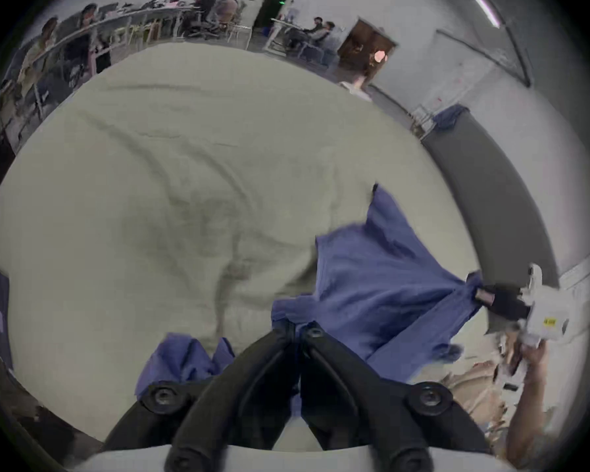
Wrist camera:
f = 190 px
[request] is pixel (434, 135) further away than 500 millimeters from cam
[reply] yes
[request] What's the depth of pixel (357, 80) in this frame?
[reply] around 4478 millimeters
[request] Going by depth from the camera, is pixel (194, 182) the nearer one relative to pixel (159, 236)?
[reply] no
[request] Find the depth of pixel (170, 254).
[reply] around 205 millimeters
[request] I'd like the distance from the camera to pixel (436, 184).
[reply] around 842 millimeters
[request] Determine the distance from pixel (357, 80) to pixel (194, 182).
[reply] around 6891 millimeters
